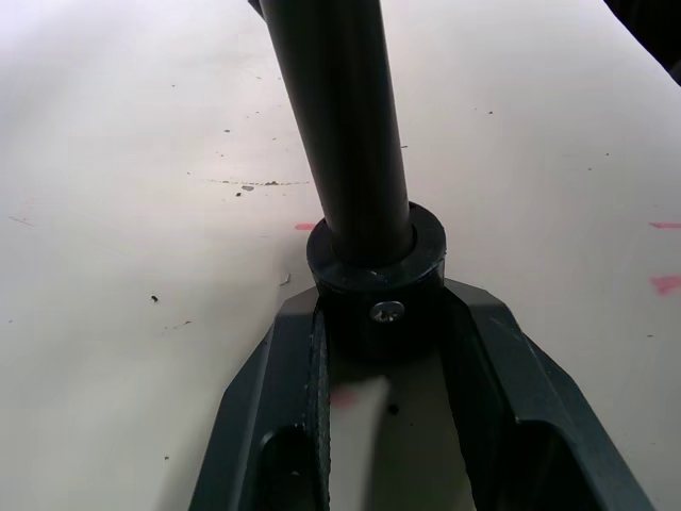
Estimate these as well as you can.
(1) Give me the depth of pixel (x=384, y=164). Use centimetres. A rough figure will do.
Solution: Around 7 cm.
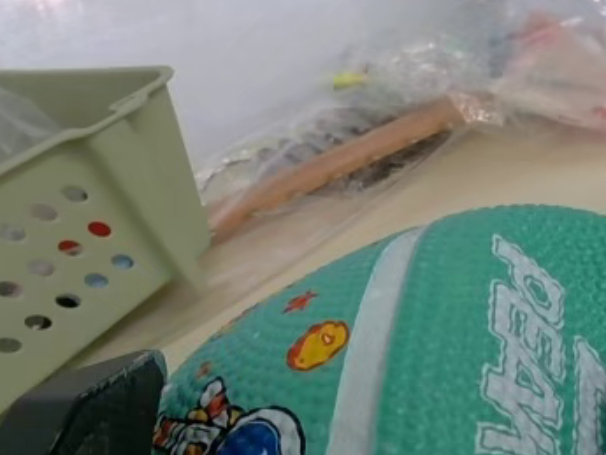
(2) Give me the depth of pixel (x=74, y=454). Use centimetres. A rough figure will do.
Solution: Around 7 cm.
